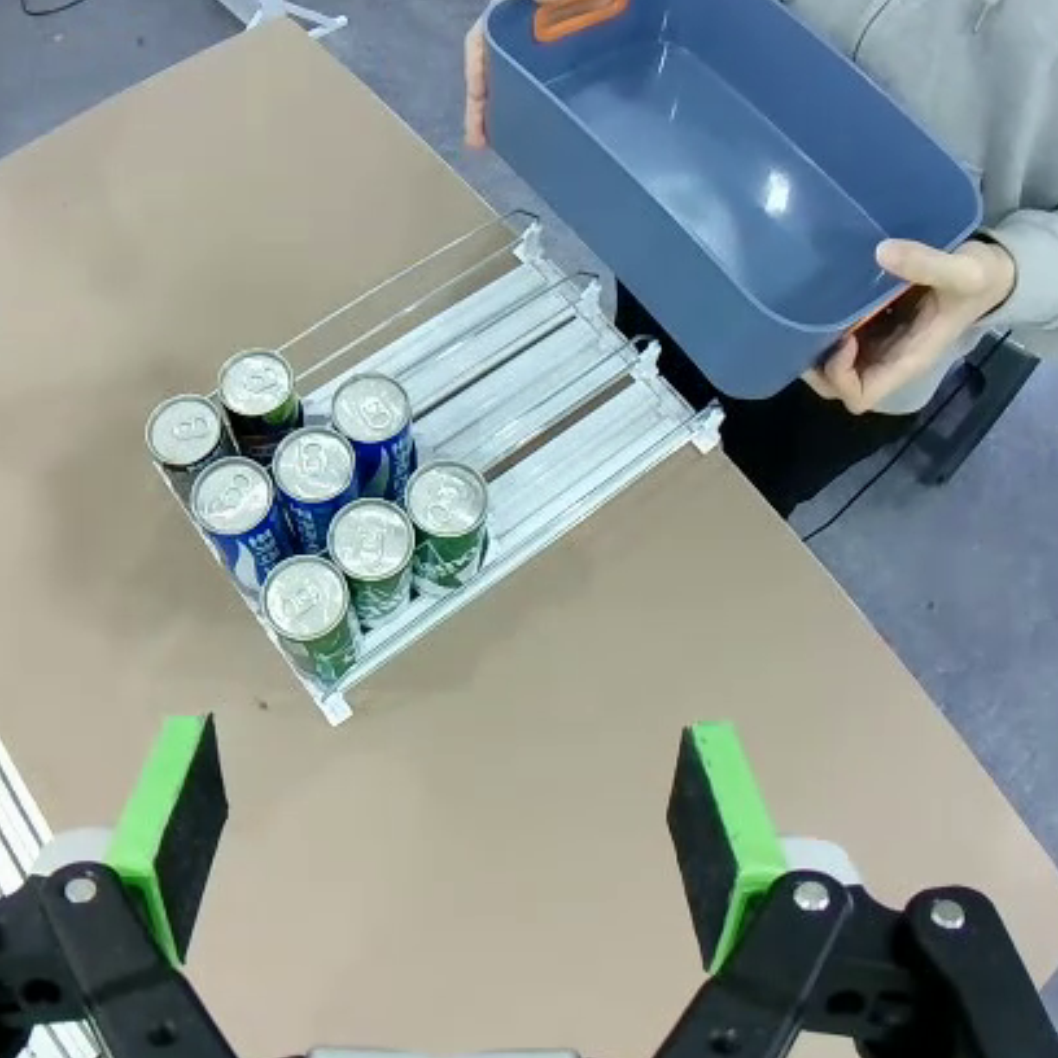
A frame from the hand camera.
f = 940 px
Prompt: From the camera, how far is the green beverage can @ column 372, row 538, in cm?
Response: Depth: 55.5cm.

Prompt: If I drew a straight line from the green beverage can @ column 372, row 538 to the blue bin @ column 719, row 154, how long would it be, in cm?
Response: It comes to 34.3cm.

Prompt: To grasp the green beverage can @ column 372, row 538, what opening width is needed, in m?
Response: My estimate is 0.045m.

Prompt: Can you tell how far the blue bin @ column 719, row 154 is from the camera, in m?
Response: The depth is 0.581m.

